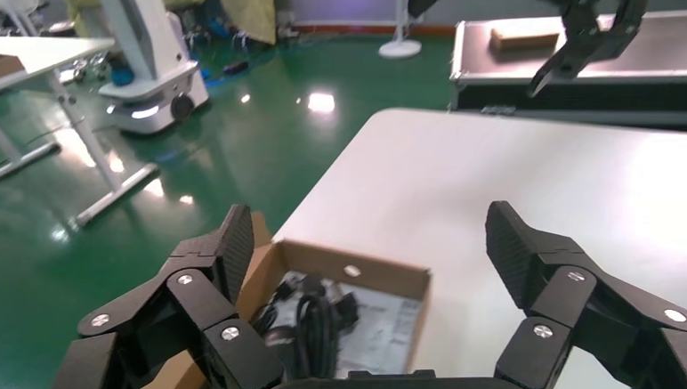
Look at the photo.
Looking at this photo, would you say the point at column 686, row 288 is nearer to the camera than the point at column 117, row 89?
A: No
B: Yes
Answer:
B
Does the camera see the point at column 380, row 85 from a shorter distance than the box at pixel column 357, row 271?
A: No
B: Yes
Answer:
A
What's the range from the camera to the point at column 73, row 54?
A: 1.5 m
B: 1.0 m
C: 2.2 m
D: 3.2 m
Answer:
A
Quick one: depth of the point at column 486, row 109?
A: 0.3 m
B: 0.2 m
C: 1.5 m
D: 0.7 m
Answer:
C
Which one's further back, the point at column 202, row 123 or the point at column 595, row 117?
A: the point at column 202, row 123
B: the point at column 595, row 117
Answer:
A
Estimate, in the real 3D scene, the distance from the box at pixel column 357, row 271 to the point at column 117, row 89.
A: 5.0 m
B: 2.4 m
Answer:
B
